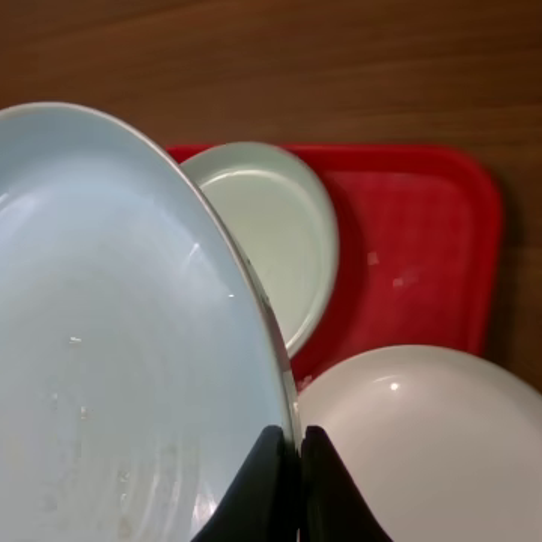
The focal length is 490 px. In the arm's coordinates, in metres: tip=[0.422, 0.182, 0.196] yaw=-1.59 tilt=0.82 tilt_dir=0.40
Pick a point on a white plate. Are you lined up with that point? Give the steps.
White plate: at (464, 453)
Spot straight below the gripper: (436, 433)
Error right in the picture ≈ 0.013 m
Error up in the picture ≈ -0.010 m
Picture right, in the arm's axes = (cos(yaw), sin(yaw)) = (cos(-1.59), sin(-1.59)) = (-0.019, -1.000)
Picture up, in the arm's axes = (-sin(yaw), cos(yaw)) = (1.000, -0.019)
Move = error right × picture right + error up × picture up = 0.013 × (-0.019, -1.000) + (-0.010) × (1.000, -0.019) = (-0.010, -0.013) m
Target = tip + move = (0.422, 0.182) + (-0.010, -0.013) = (0.412, 0.169) m
Distance to move = √((-0.010)² + (-0.013)²) = 0.016 m
Lined up (within 0.02 m)? 0.016 < 0.02, so yes
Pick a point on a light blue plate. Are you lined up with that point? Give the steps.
Light blue plate: at (59, 331)
Spot straight below the gripper: (436, 433)
Error right in the picture ≈ -0.070 m
Error up in the picture ≈ 0.028 m
Picture right, in the arm's axes = (cos(yaw), sin(yaw)) = (cos(-1.59), sin(-1.59)) = (-0.019, -1.000)
Picture up, in the arm's axes = (-sin(yaw), cos(yaw)) = (1.000, -0.019)
Move = error right × picture right + error up × picture up = -0.070 × (-0.019, -1.000) + 0.028 × (1.000, -0.019) = (0.029, 0.069) m
Target = tip + move = (0.422, 0.182) + (0.029, 0.069) = (0.451, 0.251) m
Distance to move = √(0.029² + 0.069²) = 0.075 m
Lined up (within 0.02 m)? 0.075 ≥ 0.02, so no
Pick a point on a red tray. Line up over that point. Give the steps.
Red tray: at (419, 226)
Spot straight below the gripper: (436, 433)
Error right in the picture ≈ -0.003 m
Error up in the picture ≈ 0.124 m
Picture right, in the arm's axes = (cos(yaw), sin(yaw)) = (cos(-1.59), sin(-1.59)) = (-0.019, -1.000)
Picture up, in the arm's axes = (-sin(yaw), cos(yaw)) = (1.000, -0.019)
Move = error right × picture right + error up × picture up = -0.003 × (-0.019, -1.000) + 0.124 × (1.000, -0.019) = (0.124, 0.001) m
Target = tip + move = (0.422, 0.182) + (0.124, 0.001) = (0.546, 0.183) m
Distance to move = √(0.124² + 0.001²) = 0.124 m
Already lined up (within 0.02 m)? 0.124 ≥ 0.02, so no
